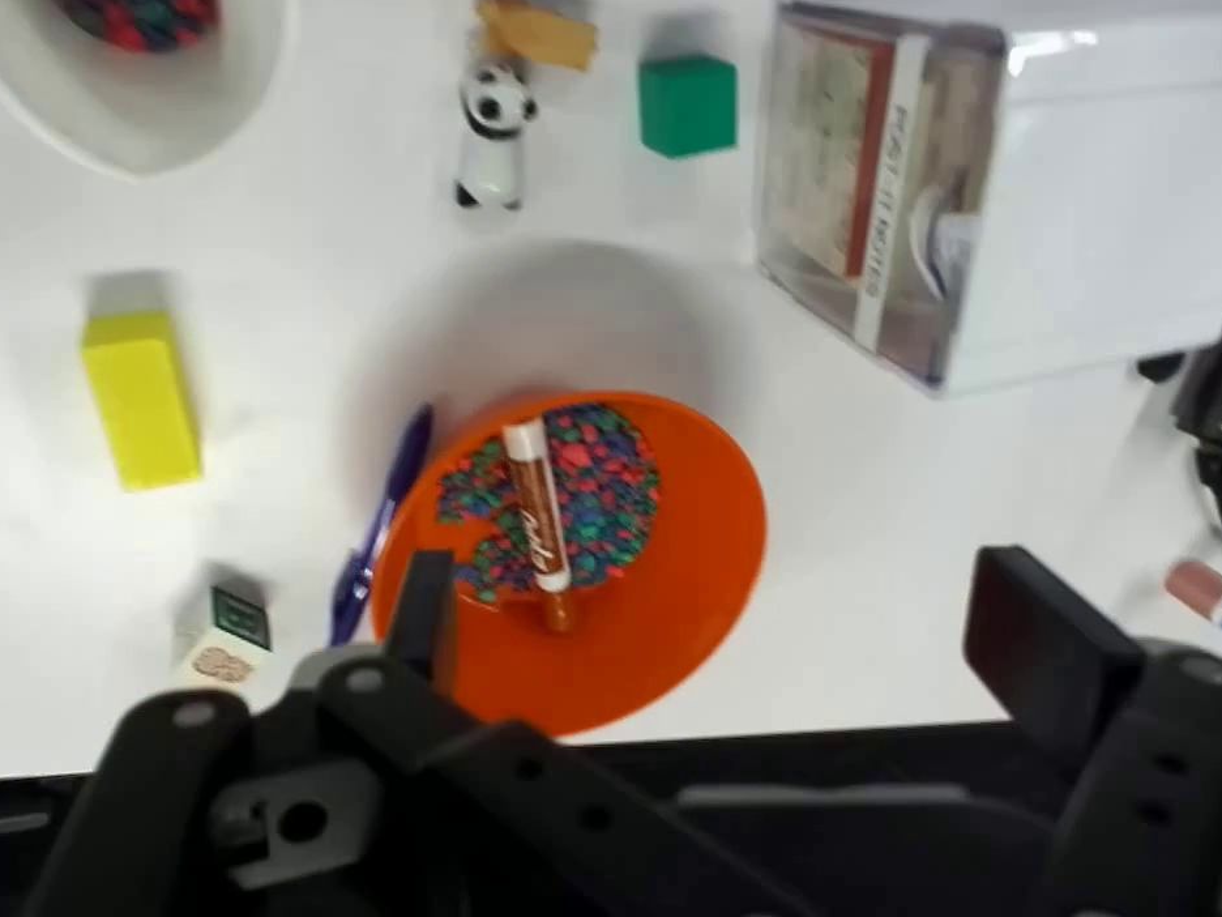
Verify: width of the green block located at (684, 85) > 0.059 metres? No
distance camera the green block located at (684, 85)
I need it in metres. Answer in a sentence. The estimated depth of the green block located at (684, 85) from the camera is 0.358 metres.
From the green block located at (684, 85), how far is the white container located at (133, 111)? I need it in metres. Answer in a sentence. The green block located at (684, 85) and the white container located at (133, 111) are 0.195 metres apart.
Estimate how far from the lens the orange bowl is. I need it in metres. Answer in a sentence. The orange bowl appears at a camera distance of 0.472 metres.
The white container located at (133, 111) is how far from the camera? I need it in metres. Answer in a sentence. Relative to the camera, the white container located at (133, 111) sits at a depth of 0.270 metres.
